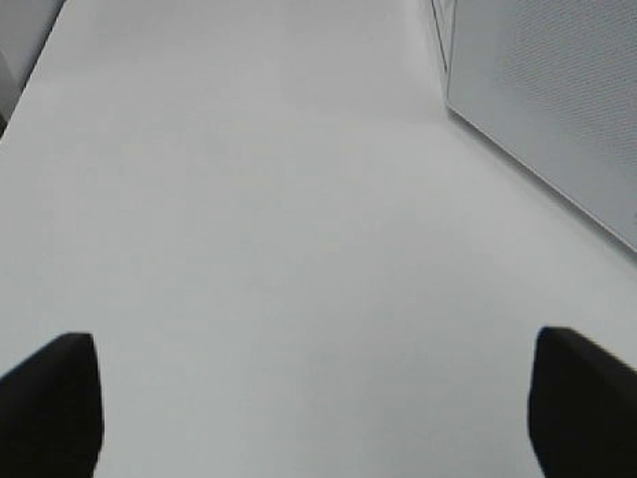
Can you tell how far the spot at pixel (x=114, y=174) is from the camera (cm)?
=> 52.4 cm
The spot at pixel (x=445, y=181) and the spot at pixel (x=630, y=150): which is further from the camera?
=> the spot at pixel (x=445, y=181)
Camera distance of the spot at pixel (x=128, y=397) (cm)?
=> 40.1 cm
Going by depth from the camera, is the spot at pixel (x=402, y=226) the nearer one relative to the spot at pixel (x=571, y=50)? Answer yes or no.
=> no
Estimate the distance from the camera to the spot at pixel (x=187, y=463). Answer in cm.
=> 37.3 cm
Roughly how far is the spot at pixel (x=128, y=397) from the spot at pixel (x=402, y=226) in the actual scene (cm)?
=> 20.7 cm
